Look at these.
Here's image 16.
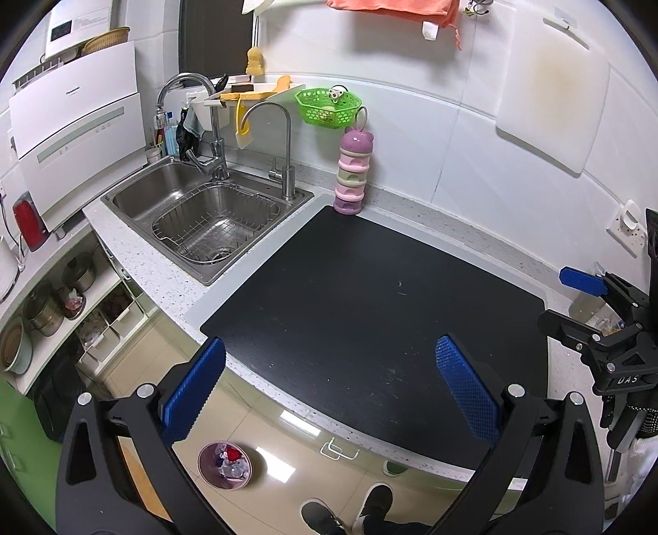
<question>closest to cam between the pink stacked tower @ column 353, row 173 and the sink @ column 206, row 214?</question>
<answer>the pink stacked tower</answer>
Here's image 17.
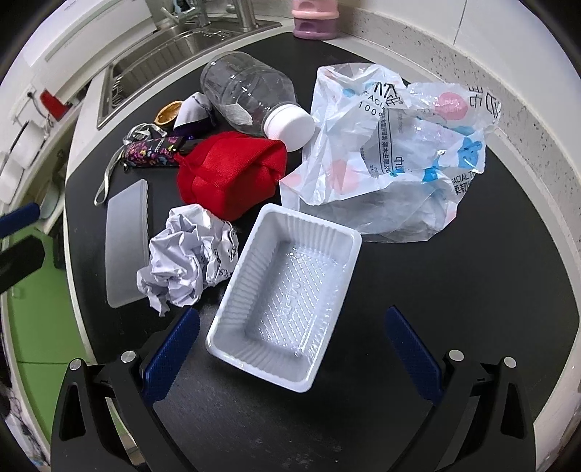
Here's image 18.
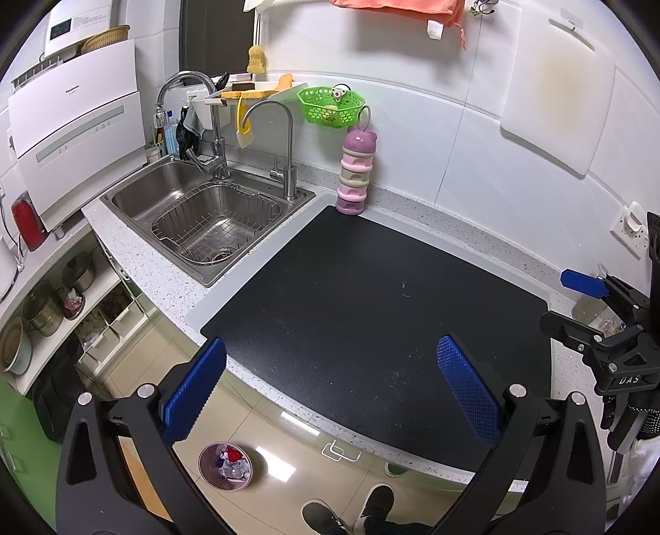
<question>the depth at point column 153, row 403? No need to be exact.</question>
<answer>6 centimetres</answer>
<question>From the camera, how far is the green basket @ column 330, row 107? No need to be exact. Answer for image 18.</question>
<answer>48 centimetres</answer>
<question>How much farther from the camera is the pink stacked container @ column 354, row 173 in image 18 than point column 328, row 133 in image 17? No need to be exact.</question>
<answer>45 centimetres</answer>
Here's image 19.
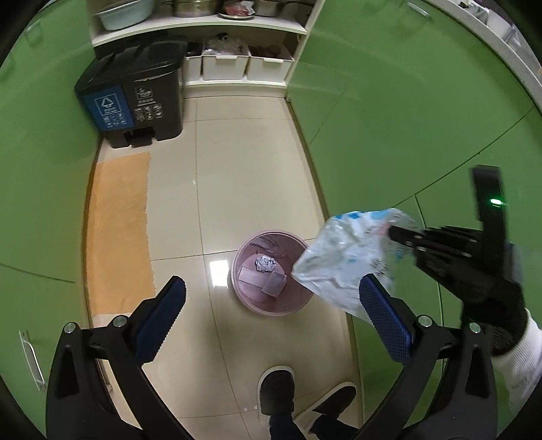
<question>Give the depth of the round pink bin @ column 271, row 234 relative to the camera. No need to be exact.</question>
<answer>54 centimetres</answer>
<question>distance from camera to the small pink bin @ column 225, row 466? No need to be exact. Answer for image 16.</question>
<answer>73 centimetres</answer>
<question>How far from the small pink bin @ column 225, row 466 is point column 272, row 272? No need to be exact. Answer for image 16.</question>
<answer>90 centimetres</answer>
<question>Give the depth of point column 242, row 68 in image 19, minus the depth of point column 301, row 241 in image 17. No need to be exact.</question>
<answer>64 centimetres</answer>
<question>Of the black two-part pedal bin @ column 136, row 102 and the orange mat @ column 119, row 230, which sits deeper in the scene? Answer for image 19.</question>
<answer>the orange mat</answer>
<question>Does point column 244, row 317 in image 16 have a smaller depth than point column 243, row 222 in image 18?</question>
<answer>yep</answer>
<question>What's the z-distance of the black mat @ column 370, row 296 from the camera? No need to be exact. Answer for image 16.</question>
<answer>46 centimetres</answer>
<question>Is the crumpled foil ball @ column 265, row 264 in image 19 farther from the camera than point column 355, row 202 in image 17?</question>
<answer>yep</answer>
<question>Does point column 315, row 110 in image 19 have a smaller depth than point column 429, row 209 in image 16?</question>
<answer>nope</answer>
